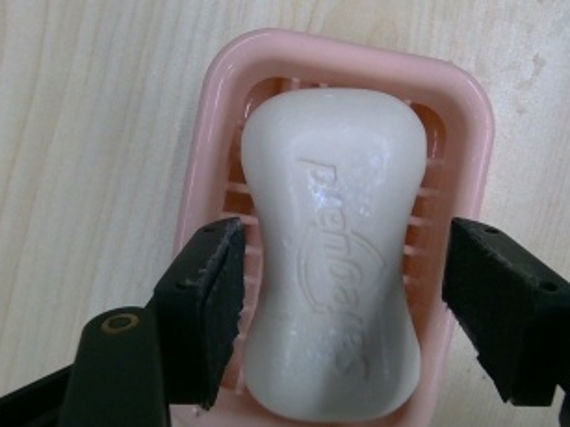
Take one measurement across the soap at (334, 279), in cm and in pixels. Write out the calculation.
Actual size ~ 9.0 cm
Edges: (334, 90), (334, 422)
Apparent size = 422 - 90 = 332 px
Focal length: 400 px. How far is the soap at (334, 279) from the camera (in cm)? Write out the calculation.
Distance from the camera = focal length * actual size / apparent size = 400 * 9.0 / 332 = 10.8 cm
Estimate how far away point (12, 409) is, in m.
0.06
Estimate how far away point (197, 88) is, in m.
0.14
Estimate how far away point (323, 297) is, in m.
0.10
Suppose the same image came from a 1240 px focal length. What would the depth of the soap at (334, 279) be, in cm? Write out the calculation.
Distance from the camera = focal length * actual size / apparent size = 1240 * 9.0 / 332 = 33.6 cm
